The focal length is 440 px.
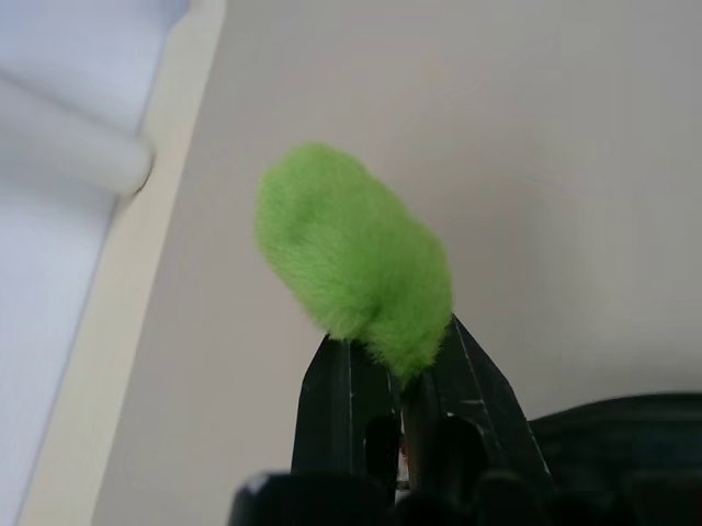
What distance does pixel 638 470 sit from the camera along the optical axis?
11.0cm

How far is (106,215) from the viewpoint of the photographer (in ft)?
1.978

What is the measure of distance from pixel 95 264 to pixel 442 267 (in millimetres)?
626

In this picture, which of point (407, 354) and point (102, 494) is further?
point (102, 494)

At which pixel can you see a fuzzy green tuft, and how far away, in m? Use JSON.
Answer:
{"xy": [351, 251], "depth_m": 0.068}

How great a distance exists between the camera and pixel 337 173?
0.076 meters

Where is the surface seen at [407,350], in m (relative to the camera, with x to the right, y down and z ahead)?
(0.008, 0.013, 0.065)

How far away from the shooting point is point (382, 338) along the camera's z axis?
0.214 ft

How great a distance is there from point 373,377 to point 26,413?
609 millimetres

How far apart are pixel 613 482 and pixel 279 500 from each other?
10.1 cm

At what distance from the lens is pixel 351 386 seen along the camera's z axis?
63 mm

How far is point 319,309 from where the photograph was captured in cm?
6.7

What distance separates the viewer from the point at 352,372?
0.210 ft

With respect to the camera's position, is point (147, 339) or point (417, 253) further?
point (147, 339)

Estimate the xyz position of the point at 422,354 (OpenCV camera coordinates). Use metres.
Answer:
(0.011, 0.014, 0.065)

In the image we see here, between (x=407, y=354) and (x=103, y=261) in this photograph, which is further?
(x=103, y=261)

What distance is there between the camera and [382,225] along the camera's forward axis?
72mm

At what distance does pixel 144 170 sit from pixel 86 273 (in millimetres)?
159
